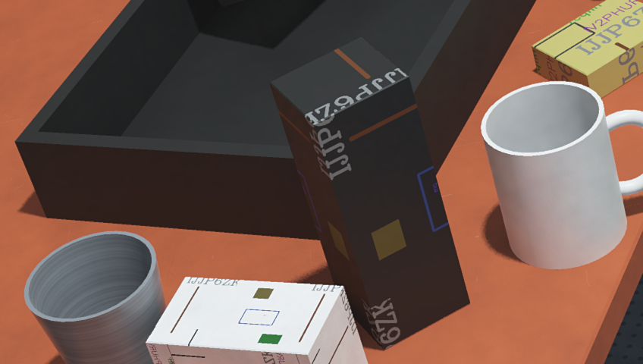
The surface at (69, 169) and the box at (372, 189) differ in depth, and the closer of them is the box at (372, 189).
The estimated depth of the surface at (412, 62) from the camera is 1.59 metres.
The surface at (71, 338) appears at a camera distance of 1.28 metres.
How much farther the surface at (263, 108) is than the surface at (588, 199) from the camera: 0.27 metres.
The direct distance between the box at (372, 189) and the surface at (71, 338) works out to 0.22 metres.
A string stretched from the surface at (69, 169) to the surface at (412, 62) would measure 0.29 metres.
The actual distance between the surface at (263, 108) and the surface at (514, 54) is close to 0.20 metres.
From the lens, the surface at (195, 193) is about 1.46 metres away.
